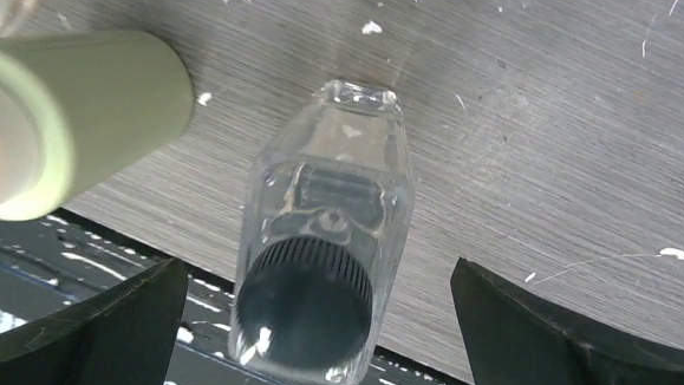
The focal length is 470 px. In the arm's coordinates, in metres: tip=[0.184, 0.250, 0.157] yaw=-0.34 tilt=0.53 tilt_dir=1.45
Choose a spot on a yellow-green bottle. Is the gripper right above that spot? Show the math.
Yellow-green bottle: pixel (56, 112)
Where the gripper would land: (317, 271)
Gap right in the picture ≈ -0.098 m
Gap up in the picture ≈ 0.046 m
Picture right, in the arm's axes = (cos(yaw), sin(yaw)) = (cos(-0.34), sin(-0.34)) = (0.943, -0.333)
Picture up, in the arm's axes = (-sin(yaw), cos(yaw)) = (0.333, 0.943)
Move = gap right × picture right + gap up × picture up = -0.098 × (0.943, -0.333) + 0.046 × (0.333, 0.943) = (-0.077, 0.076) m
Goal = tip + move = (0.184, 0.250) + (-0.077, 0.076) = (0.107, 0.326) m
Length of the move = √((-0.077)² + 0.076²) = 0.108 m
Lined up (within 0.02 m)? 0.108 ≥ 0.02, so no
